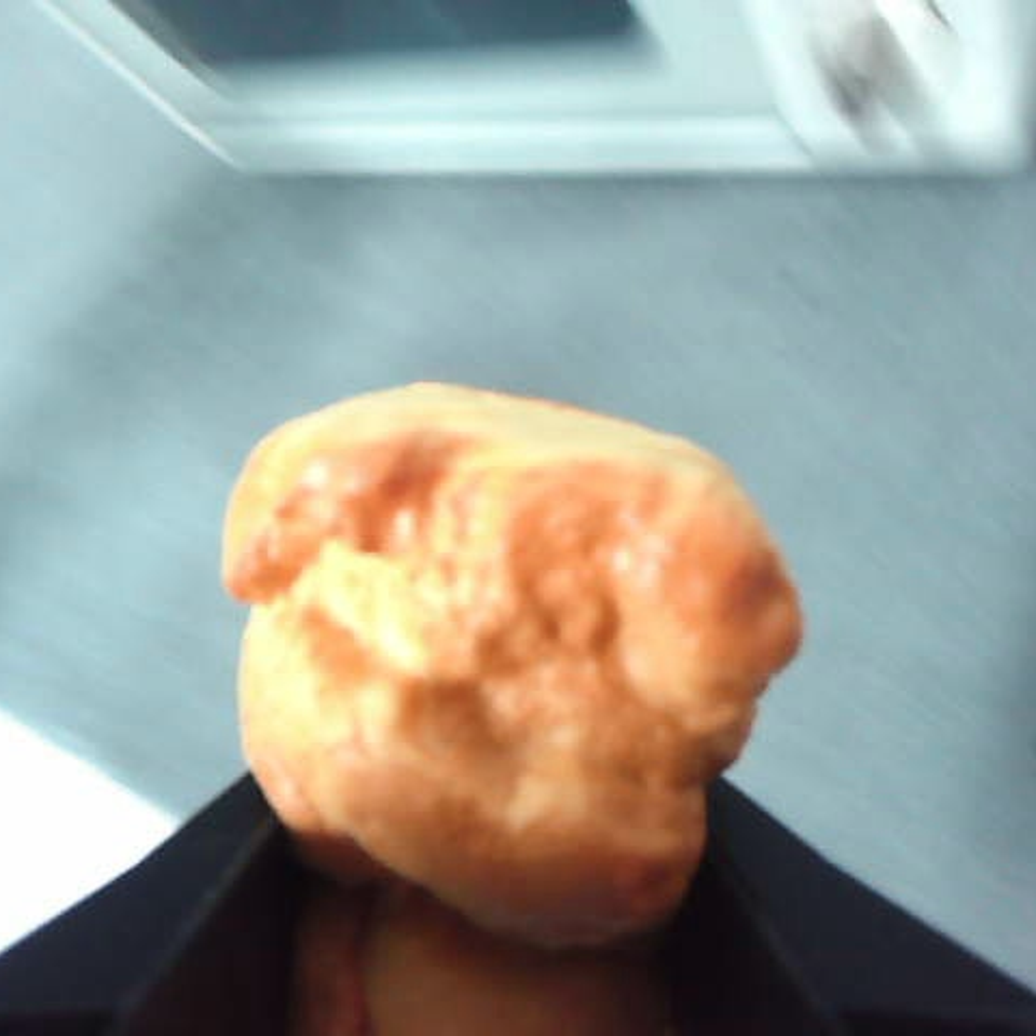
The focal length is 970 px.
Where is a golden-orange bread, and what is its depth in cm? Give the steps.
Location: (512, 646)
Edges: (226, 514), (736, 755)
Apparent size = sqrt((736 - 226)^2 + (755 - 514)^2) = 564 px
True size: about 4.8 cm
Distance = focal length * true size / apparent size = 970 * 4.8 / 564 = 8.3 cm
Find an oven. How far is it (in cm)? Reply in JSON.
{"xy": [633, 87], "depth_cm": 31.8}
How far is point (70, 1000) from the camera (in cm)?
6.7
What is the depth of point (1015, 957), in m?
0.242
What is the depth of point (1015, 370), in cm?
29.2
